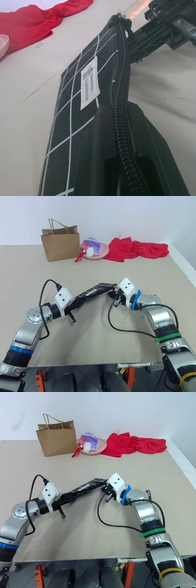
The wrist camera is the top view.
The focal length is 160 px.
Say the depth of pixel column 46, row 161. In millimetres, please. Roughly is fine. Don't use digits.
One hundred thirty-two millimetres.
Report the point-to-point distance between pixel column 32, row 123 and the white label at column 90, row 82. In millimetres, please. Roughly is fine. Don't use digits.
One hundred eight millimetres.
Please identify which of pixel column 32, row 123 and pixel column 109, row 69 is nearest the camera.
Pixel column 109, row 69.
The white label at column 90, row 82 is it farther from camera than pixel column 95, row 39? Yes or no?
No.
